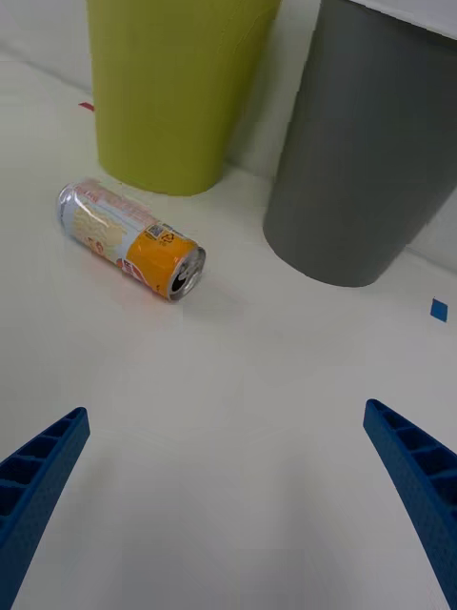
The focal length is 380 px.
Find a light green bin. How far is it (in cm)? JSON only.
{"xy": [171, 86], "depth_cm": 35.6}
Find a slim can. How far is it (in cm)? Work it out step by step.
Pixel: (129, 238)
Opposite edges: (61, 192), (196, 281)
Apparent size = √((196 - 61)² + (281 - 192)²) = 162 px
Physical size ≈ 13.9 cm
Distance = focal length · physical size / apparent size = 380 · 13.9 / 162 = 32.6 cm
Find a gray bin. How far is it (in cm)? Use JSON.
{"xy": [372, 143], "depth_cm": 30.0}
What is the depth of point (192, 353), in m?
0.295
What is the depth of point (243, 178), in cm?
53.5
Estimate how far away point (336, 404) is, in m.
0.297
